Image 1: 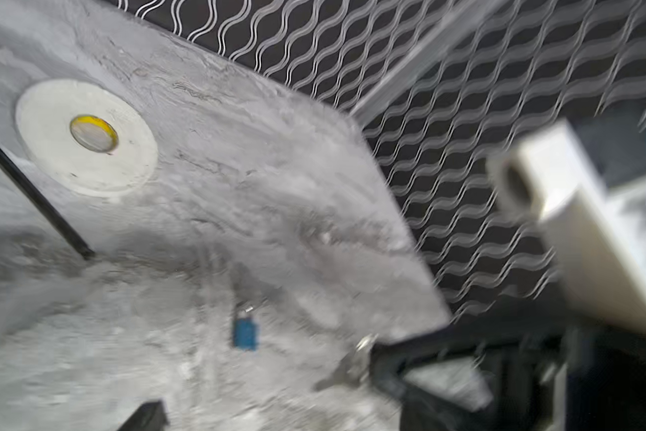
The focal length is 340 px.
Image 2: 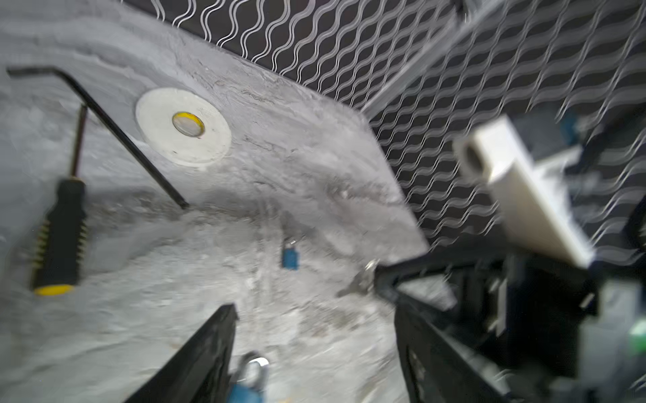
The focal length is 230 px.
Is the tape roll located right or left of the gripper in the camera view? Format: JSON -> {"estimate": "left"}
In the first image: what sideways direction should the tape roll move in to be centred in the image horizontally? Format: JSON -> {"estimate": "right"}
